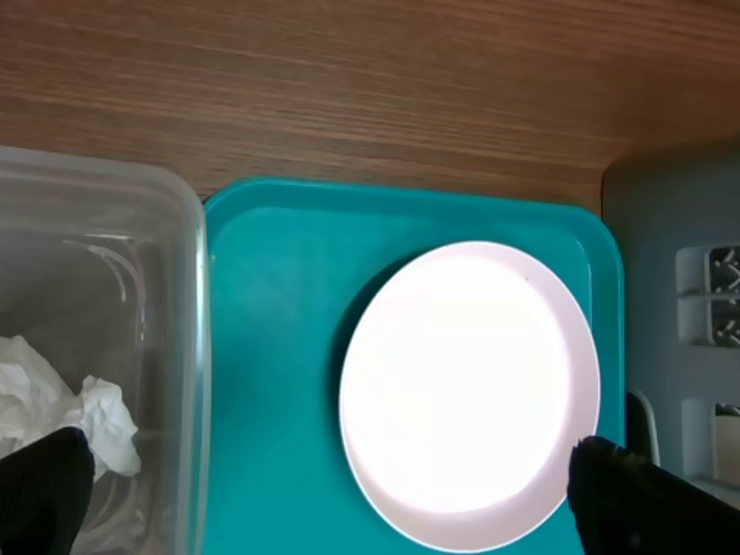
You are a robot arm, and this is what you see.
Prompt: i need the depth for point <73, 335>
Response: 24.5 cm.

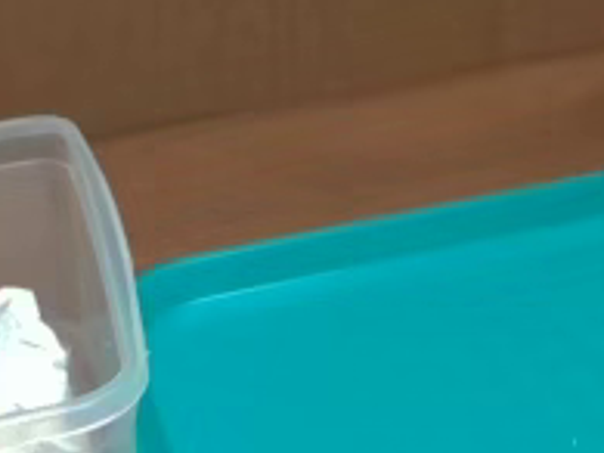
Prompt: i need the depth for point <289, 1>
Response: 60.9 cm.

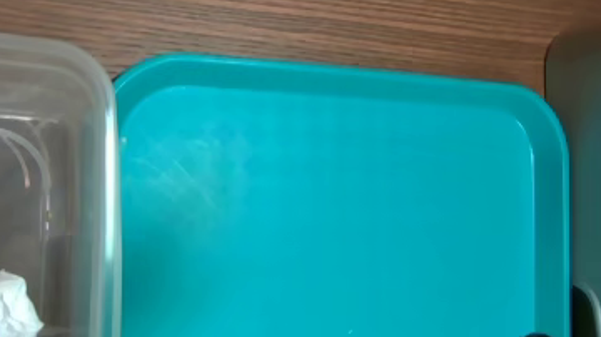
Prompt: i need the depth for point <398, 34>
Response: 34.5 cm.

